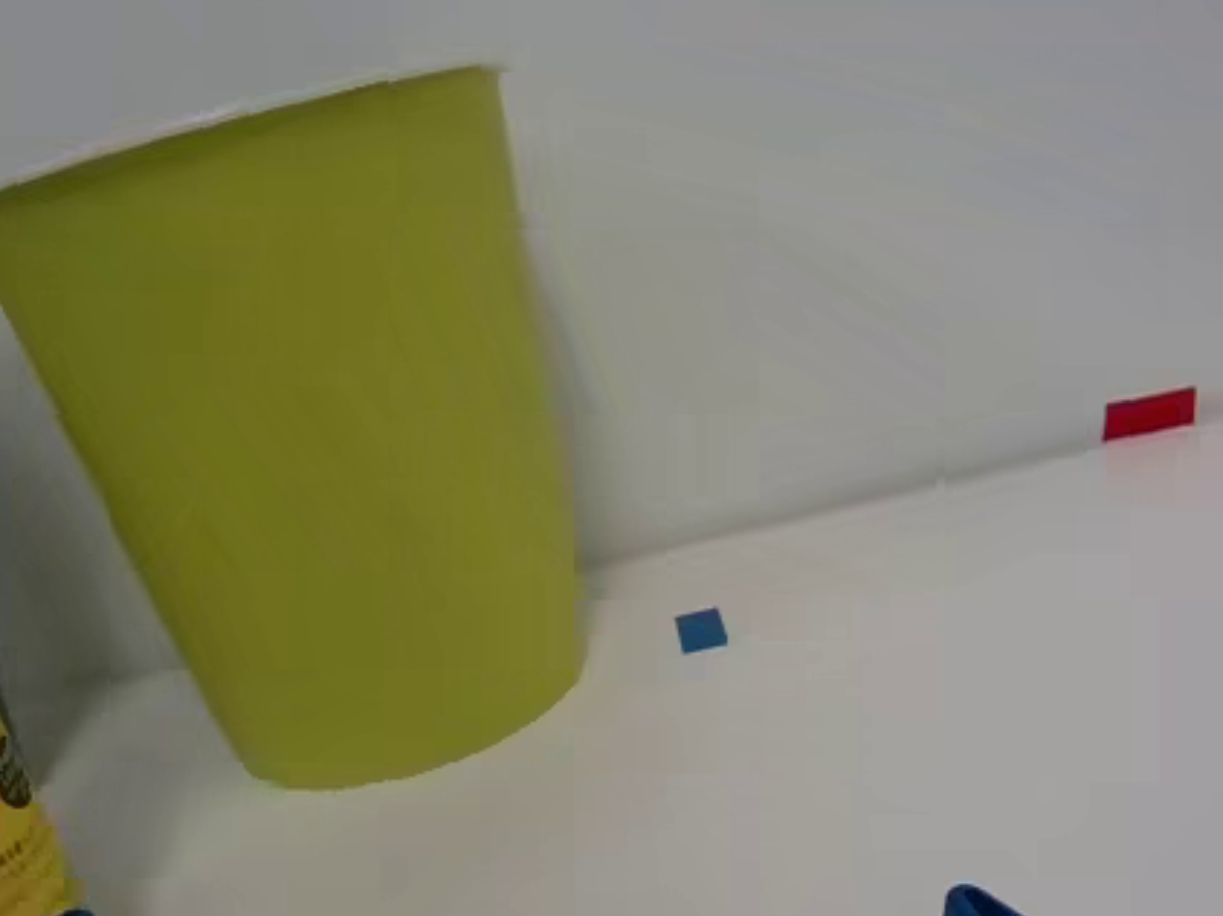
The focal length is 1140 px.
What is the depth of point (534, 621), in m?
0.433
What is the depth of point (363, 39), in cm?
48.6
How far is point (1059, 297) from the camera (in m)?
0.533
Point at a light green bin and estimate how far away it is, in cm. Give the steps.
Position in the image: (323, 404)
Opposite edges: (219, 123), (382, 778)
Size in pixels = √((382 - 219)² + (778 - 123)²) = 675 px
Real size ≈ 22.6 cm
Depth = focal length · real size / size in pixels = 1140 · 22.6 / 675 = 38.2 cm
